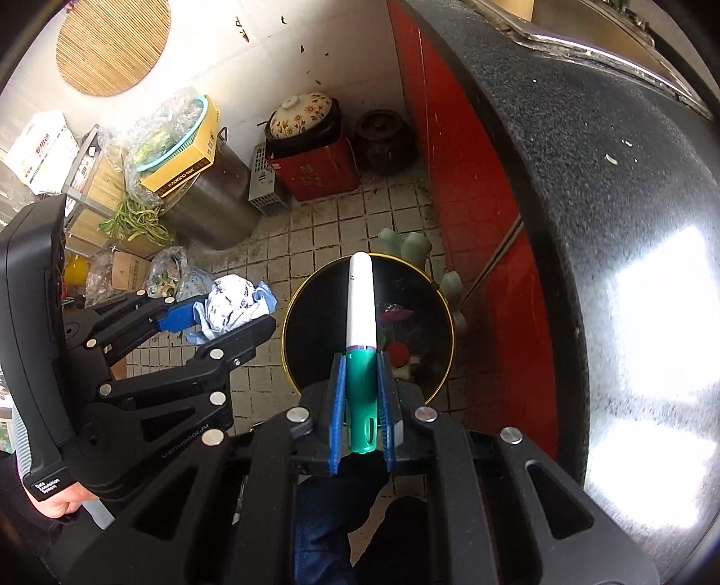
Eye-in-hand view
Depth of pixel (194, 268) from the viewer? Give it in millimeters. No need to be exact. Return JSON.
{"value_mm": 820}
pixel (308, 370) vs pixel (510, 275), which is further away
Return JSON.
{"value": "pixel (308, 370)"}
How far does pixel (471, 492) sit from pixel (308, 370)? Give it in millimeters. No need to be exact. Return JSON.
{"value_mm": 402}
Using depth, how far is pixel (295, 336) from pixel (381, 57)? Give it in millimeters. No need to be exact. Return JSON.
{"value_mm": 863}
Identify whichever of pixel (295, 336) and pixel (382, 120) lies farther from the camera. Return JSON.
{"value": "pixel (382, 120)"}
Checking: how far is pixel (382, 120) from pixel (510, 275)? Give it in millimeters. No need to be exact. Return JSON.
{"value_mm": 796}
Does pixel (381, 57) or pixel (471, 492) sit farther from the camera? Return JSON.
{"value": "pixel (381, 57)"}
